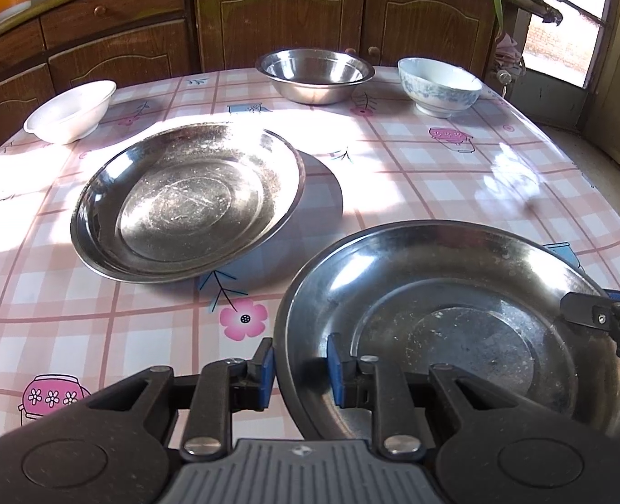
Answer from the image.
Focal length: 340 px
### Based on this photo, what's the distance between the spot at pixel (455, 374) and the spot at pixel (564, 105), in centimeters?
Just about 239.2 cm.

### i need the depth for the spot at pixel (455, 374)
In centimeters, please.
Close to 8.6 cm.

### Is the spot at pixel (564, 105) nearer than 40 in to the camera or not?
No.

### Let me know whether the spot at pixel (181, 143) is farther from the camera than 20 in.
No.

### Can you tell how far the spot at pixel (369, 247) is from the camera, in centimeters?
The spot at pixel (369, 247) sits about 20.8 cm away.

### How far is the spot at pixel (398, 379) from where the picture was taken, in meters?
0.086 m.

